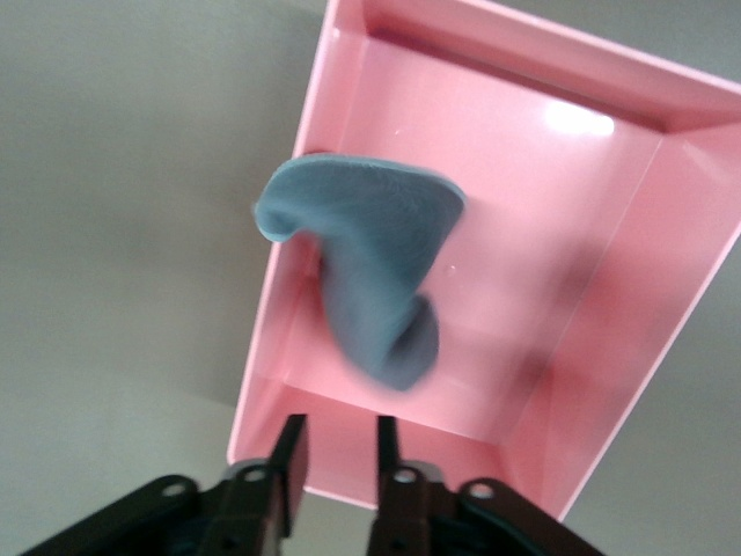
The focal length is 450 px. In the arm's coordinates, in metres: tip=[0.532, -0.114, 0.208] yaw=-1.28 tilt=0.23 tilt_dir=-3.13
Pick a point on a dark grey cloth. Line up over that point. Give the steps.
Dark grey cloth: at (371, 266)
Going straight down, the gripper lands at: (369, 291)
Offset right in the image ≈ 0.001 m
Offset up in the image ≈ 0.018 m
Image right, in the arm's axes = (cos(yaw), sin(yaw)) = (cos(-1.28), sin(-1.28)) = (0.287, -0.958)
Image up, in the arm's axes = (-sin(yaw), cos(yaw)) = (0.958, 0.287)
Move = offset right × image right + offset up × image up = 0.001 × (0.287, -0.958) + 0.018 × (0.958, 0.287) = (0.018, 0.004) m
New position = tip + move = (0.532, -0.114) + (0.018, 0.004) = (0.550, -0.110) m
Length of the move = √(0.018² + 0.004²) = 0.018 m
Lined up to begin with (within 0.02 m)? 0.018 < 0.02, so yes
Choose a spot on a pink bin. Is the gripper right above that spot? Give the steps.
Pink bin: at (631, 266)
Going straight down, the gripper lands at: (369, 291)
Offset right in the image ≈ 0.182 m
Offset up in the image ≈ 0.015 m
Image right, in the arm's axes = (cos(yaw), sin(yaw)) = (cos(-1.28), sin(-1.28)) = (0.287, -0.958)
Image up, in the arm's axes = (-sin(yaw), cos(yaw)) = (0.958, 0.287)
Move = offset right × image right + offset up × image up = 0.182 × (0.287, -0.958) + 0.015 × (0.958, 0.287) = (0.067, -0.170) m
New position = tip + move = (0.532, -0.114) + (0.067, -0.170) = (0.599, -0.284) m
Length of the move = √(0.067² + (-0.170)²) = 0.183 m
Lined up (within 0.02 m)? 0.183 ≥ 0.02, so no
